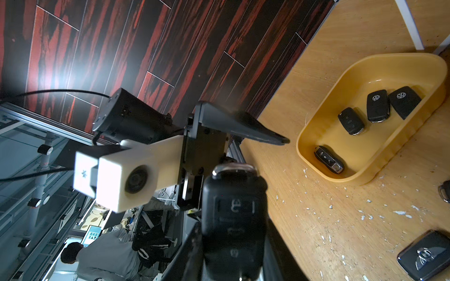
**Question:** To drag the black car key at pixel <378, 106> toward the middle of the image, which side of it do you hold, right or left?
**Answer:** left

**Question:** With the camera's rightward direction counted as positive, is the sideways correction the gripper needs to line up with the black car key at pixel <378, 106> positive or negative?
**Answer:** positive

